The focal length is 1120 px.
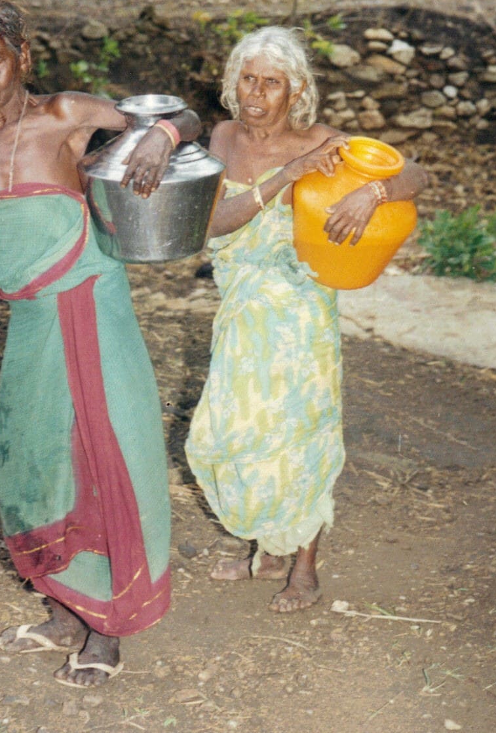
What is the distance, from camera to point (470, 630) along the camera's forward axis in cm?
326

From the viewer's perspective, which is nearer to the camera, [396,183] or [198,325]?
[396,183]

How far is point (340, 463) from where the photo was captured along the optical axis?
10.5 ft

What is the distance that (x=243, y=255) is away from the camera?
2.98m

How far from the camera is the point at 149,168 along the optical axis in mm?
2263

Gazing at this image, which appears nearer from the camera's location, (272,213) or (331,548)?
(272,213)

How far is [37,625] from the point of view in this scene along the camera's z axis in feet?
10.1

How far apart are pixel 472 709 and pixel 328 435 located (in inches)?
31.3

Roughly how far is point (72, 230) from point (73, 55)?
6028 mm

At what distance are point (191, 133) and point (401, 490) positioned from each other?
1992mm

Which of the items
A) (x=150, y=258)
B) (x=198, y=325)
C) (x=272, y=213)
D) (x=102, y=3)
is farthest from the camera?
(x=102, y=3)

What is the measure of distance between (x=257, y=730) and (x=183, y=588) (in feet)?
2.16

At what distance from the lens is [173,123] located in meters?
2.39

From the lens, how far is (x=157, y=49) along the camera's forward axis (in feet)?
27.1

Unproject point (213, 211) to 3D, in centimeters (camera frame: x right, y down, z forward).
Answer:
(-8, -36, 258)

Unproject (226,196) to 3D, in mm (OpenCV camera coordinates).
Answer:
(-56, -442, 2884)

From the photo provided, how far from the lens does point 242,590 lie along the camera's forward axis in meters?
3.38

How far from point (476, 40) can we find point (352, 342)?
153 inches

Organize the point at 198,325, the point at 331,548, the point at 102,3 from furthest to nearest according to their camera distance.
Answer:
the point at 102,3 > the point at 198,325 > the point at 331,548

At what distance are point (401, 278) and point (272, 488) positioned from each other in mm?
3007

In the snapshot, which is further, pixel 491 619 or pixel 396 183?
pixel 491 619

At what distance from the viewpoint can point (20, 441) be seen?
271 cm

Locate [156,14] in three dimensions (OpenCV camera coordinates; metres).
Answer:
(-0.69, -2.65, 8.31)
